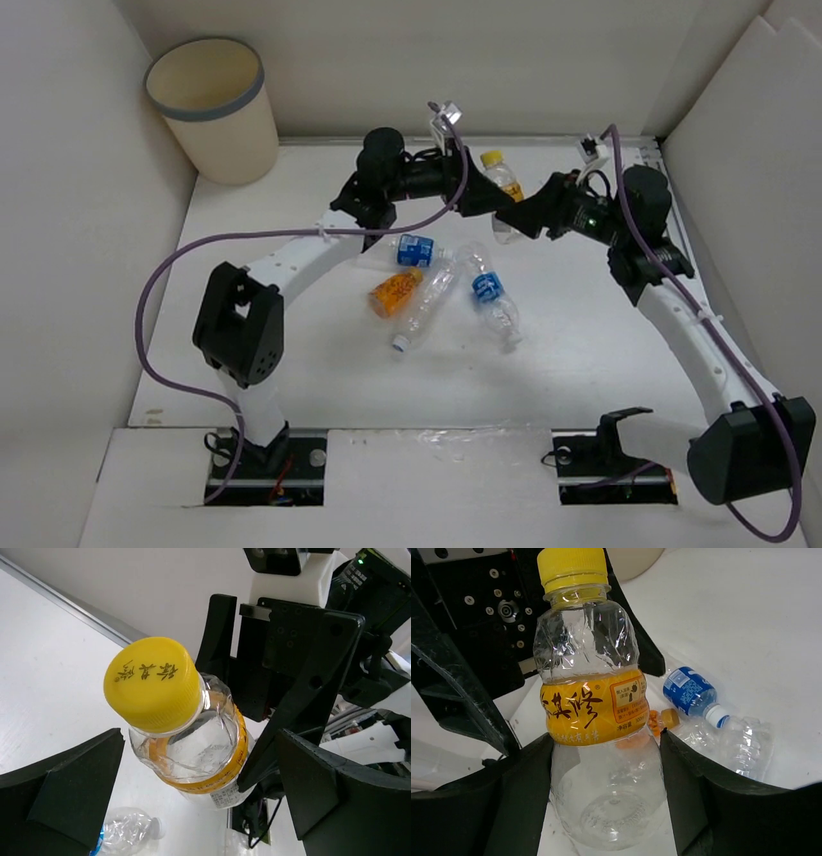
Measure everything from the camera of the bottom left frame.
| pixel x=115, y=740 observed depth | 14 cm |
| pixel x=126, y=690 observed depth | 9 cm |
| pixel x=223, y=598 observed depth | 19 cm |
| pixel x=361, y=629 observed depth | 15 cm |
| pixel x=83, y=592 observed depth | 61 cm |
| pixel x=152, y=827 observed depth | 42 cm |
